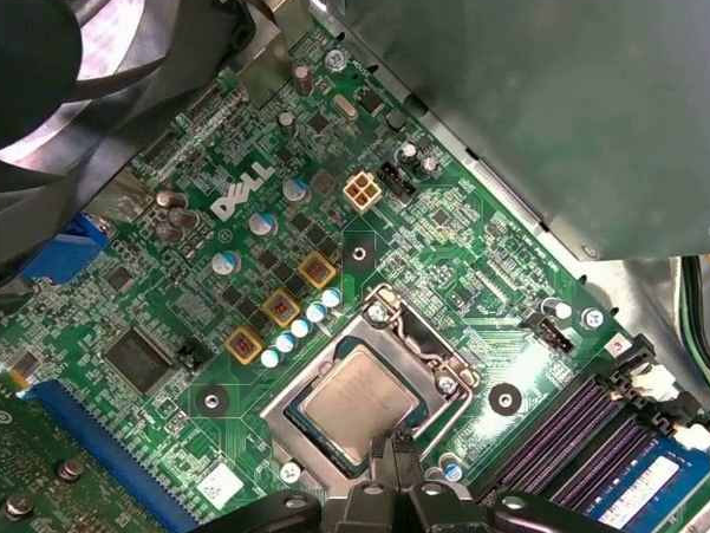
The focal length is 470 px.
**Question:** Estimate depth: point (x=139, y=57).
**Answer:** 0.111 metres.

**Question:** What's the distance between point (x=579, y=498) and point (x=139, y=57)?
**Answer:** 0.190 metres.

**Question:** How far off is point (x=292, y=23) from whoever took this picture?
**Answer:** 0.158 metres.

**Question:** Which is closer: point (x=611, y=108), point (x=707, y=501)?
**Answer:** Point (x=611, y=108).

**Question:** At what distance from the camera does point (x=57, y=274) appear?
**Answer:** 0.161 metres.

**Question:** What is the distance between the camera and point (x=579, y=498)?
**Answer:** 0.159 metres.

